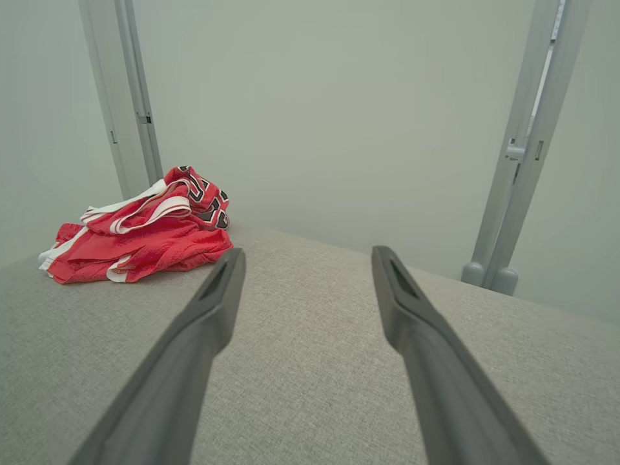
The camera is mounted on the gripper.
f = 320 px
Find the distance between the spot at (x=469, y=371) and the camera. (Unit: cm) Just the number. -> 6.8
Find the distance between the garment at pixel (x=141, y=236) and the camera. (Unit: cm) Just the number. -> 40.4
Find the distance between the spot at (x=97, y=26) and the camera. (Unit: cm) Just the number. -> 73.6
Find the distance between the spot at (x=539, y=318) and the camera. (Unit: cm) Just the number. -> 34.3
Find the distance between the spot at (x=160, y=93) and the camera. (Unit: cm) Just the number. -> 81.2
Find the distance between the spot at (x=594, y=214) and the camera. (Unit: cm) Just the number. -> 54.5
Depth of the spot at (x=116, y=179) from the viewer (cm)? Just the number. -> 83.1
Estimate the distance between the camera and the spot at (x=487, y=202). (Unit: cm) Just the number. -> 60.6
